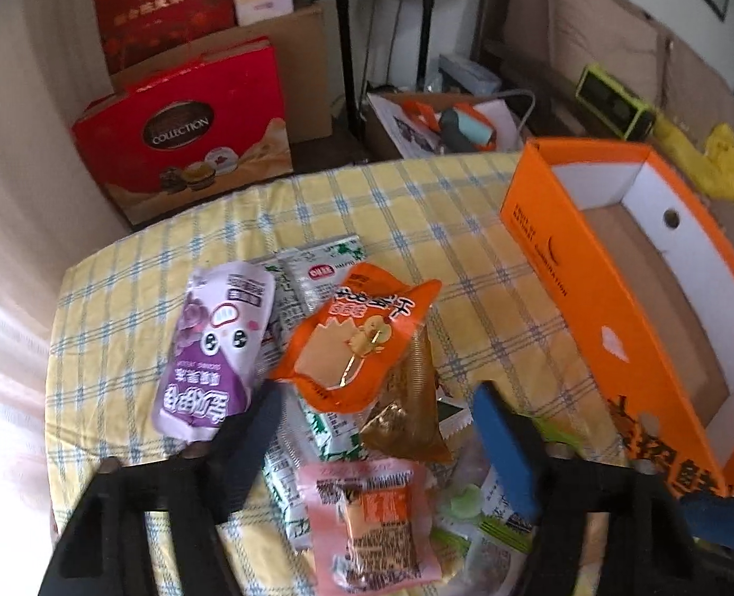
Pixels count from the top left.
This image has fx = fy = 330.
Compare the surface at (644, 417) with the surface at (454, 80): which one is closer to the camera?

The surface at (644, 417)

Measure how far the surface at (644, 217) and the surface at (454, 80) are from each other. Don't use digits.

Seven hundred seventy-nine millimetres

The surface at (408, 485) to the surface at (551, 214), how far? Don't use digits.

One hundred sixty-six millimetres

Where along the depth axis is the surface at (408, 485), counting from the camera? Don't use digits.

One hundred twenty-six millimetres

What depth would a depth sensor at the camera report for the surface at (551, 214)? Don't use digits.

One hundred sixty-seven millimetres

